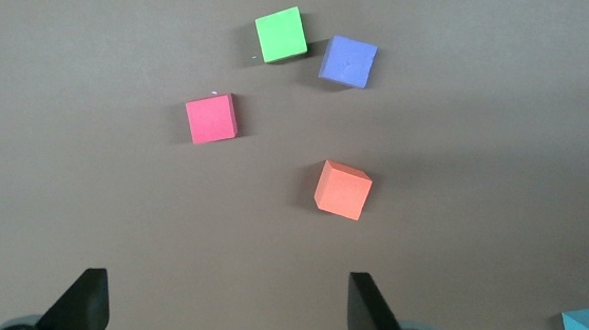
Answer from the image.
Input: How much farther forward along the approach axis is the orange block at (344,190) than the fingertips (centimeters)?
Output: About 40.9 centimeters.
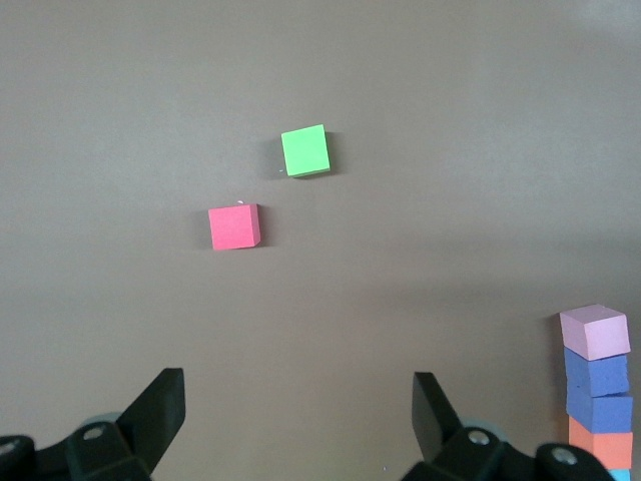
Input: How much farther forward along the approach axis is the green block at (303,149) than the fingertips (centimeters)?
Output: About 38.9 centimeters.
